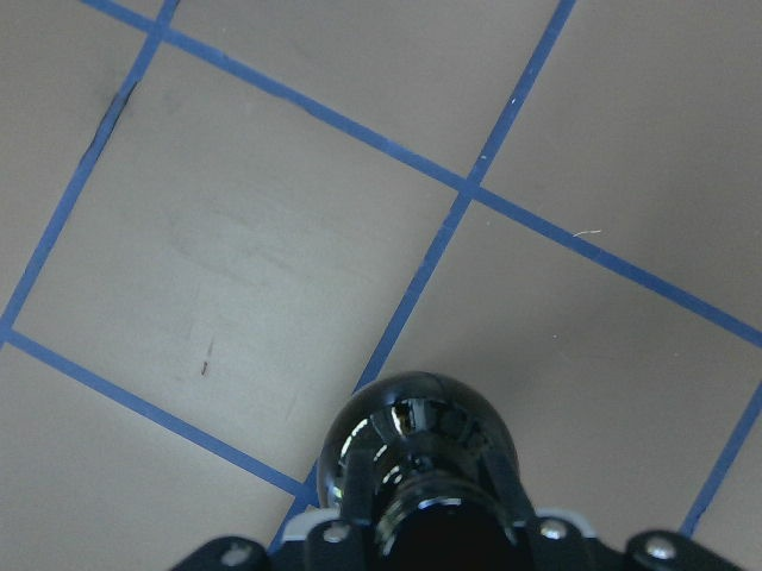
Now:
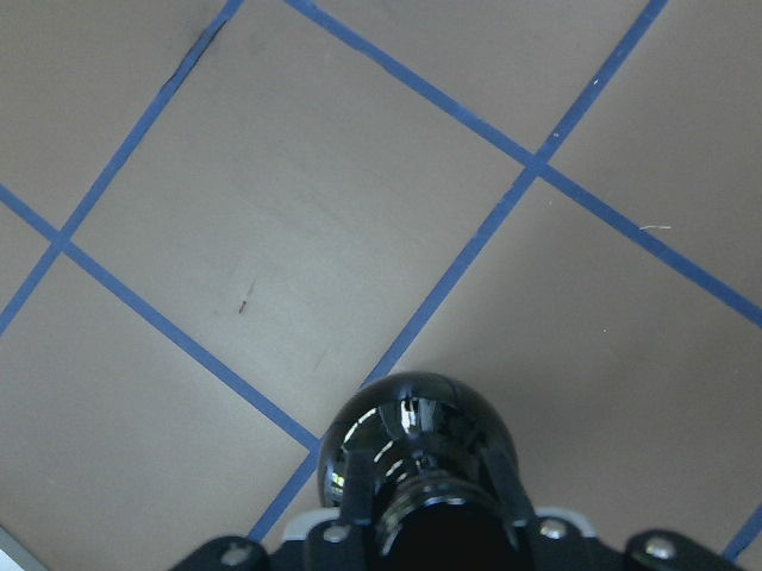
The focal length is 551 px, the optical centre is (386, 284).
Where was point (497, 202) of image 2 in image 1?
[437, 230]
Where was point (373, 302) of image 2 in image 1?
[334, 344]
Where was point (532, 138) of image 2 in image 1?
[462, 163]
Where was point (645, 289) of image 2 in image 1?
[586, 292]
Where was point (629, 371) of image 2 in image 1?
[582, 370]
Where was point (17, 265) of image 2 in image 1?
out of view
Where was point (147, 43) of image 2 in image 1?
[57, 114]
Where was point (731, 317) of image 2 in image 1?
[665, 305]
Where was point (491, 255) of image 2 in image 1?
[439, 281]
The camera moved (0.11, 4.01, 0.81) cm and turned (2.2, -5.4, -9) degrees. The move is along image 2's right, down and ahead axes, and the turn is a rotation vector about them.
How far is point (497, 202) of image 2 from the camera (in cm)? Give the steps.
Match in image 1: (437, 230)
Lens distortion: small
Corrected for the turn = (437, 230) rotated by (-2.2, 5.4, 9) degrees = (496, 263)
Shift in y = 263 - 202 = 61 px
Pixels from centre = 263 - 284 = -21 px
Depth = (focal length · move down - pixels from centre · move ahead) / shift = (551 · 4.01 - (-21) · 0.81) / 61 = (2209.51 - (-17.01)) / 61 = 2226.52 / 61 = 36.5 cm
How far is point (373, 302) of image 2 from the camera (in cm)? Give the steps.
Match in image 1: (334, 344)
Lens distortion: small
Corrected for the turn = (334, 344) rotated by (-2.2, 5.4, 9) degrees = (375, 360)
Shift in y = 360 - 302 = 58 px
Pixels from centre = 360 - 284 = 76 px
Depth = (focal length · move down - pixels from centre · move ahead) / shift = (551 · 4.01 - 76 · 0.81) / 58 = (2209.51 - 61.56) / 58 = 2147.95 / 58 = 37.0 cm
